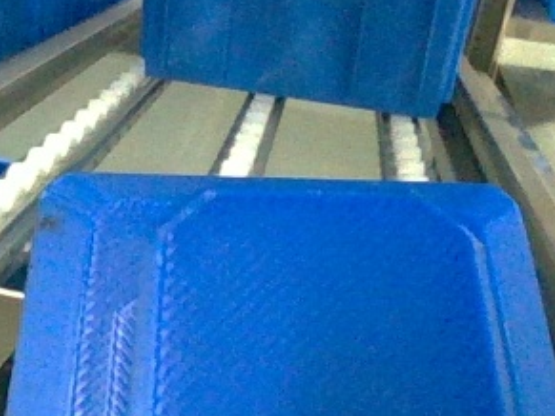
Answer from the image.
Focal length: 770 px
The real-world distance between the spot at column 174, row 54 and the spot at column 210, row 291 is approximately 794 millimeters.
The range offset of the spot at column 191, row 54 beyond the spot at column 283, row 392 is 765 millimeters.
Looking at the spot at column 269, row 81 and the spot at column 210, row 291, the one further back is the spot at column 269, row 81.
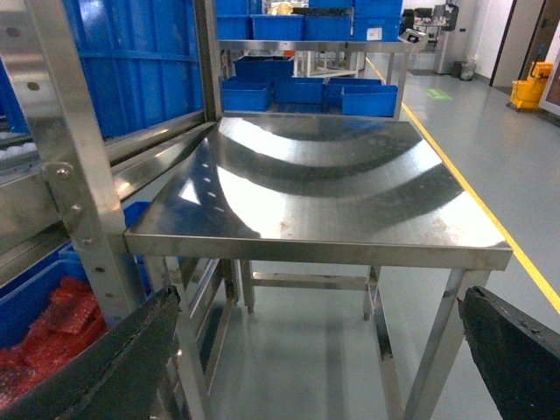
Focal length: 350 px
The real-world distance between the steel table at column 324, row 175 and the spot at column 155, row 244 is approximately 350 millimeters.
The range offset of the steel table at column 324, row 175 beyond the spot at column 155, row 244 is 191 millimeters.
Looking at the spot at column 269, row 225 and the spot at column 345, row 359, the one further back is the spot at column 345, row 359.
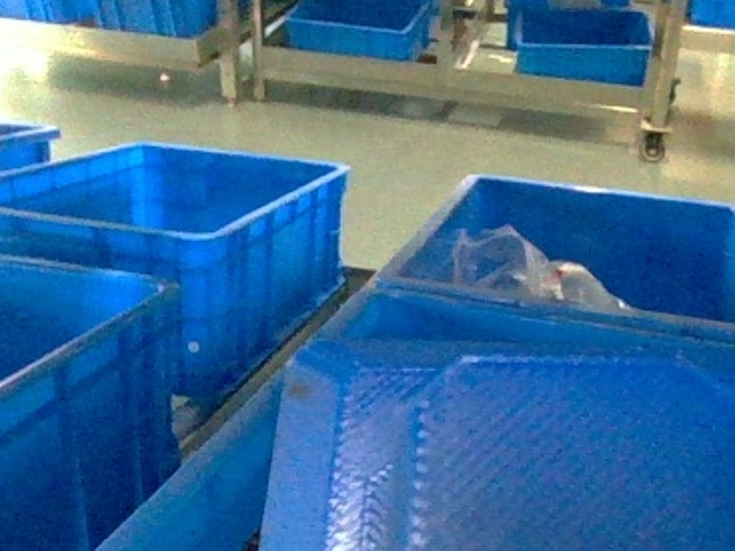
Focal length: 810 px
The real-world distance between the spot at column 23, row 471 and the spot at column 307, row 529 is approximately 448 millimeters.
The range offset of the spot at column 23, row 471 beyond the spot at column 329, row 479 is 396 millimeters.
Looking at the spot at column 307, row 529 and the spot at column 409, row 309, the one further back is the spot at column 409, row 309.
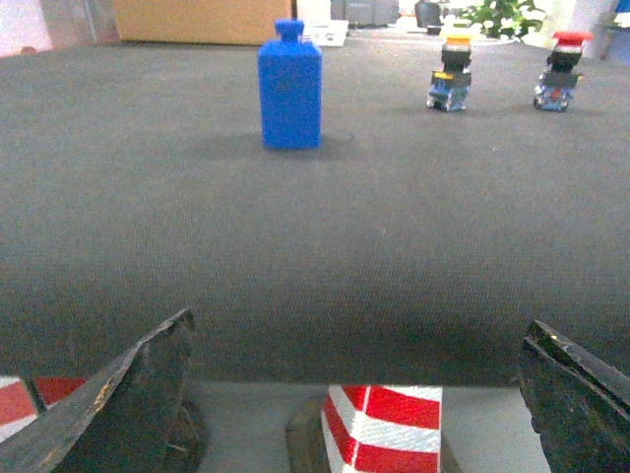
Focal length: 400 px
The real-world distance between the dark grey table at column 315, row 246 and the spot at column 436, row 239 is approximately 64 millimeters.
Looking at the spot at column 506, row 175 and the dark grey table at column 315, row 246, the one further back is the spot at column 506, row 175.
